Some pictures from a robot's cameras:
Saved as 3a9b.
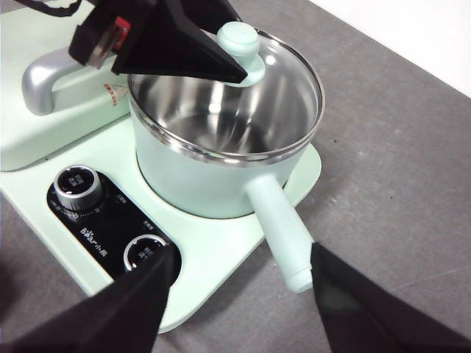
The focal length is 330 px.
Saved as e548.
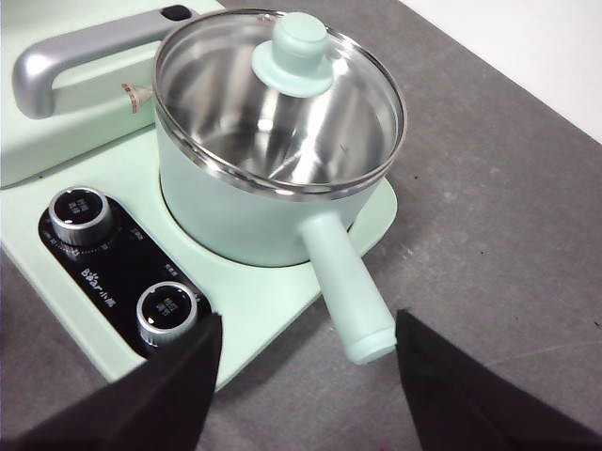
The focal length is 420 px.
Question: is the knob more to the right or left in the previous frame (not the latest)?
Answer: left

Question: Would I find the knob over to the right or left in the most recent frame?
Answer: left

